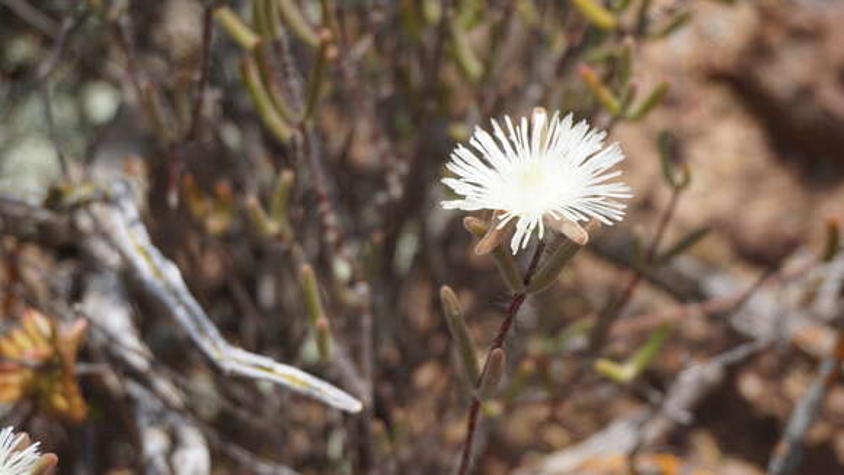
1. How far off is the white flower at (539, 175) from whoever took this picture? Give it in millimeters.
Maybe 173mm.
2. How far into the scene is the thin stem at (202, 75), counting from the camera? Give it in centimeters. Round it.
Looks like 22cm.
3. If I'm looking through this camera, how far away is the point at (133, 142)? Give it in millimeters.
290mm.
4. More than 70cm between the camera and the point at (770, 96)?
no
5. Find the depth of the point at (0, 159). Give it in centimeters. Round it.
Maybe 30cm.
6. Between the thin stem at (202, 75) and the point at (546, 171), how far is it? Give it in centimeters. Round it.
I get 8cm.
